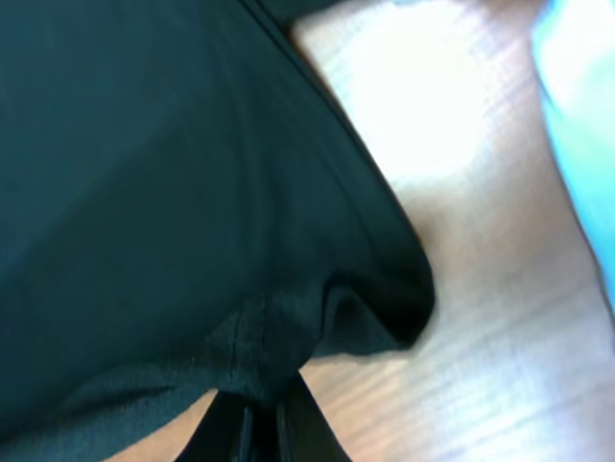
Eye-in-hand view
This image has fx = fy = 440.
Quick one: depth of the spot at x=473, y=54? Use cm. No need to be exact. 18 centimeters
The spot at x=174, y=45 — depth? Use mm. 219 millimeters
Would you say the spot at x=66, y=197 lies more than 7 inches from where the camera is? yes
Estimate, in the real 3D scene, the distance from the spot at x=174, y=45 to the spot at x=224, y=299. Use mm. 138 millimeters
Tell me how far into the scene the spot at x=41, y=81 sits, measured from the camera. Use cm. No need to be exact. 25 centimeters
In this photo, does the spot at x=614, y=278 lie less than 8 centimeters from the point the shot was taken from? no
